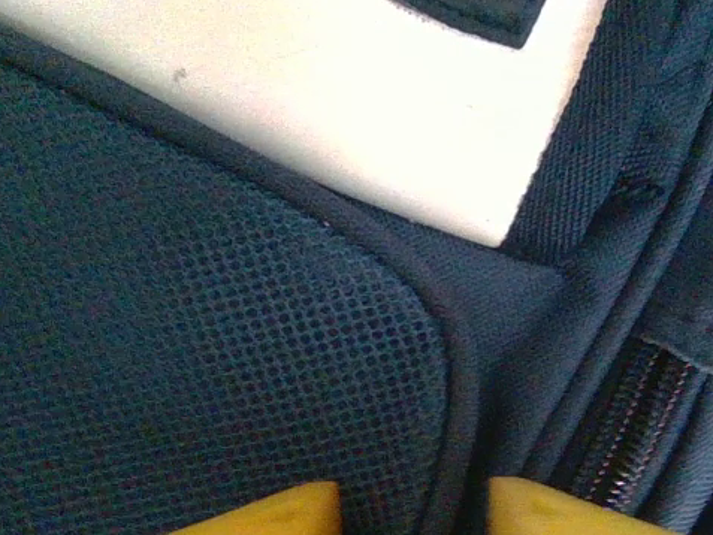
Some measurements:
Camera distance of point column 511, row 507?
~7.6 centimeters
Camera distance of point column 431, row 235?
~10.0 centimeters
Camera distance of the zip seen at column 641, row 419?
~9.2 centimeters
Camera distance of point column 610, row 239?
~9.8 centimeters
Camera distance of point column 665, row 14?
~9.7 centimeters
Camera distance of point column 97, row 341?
~9.9 centimeters
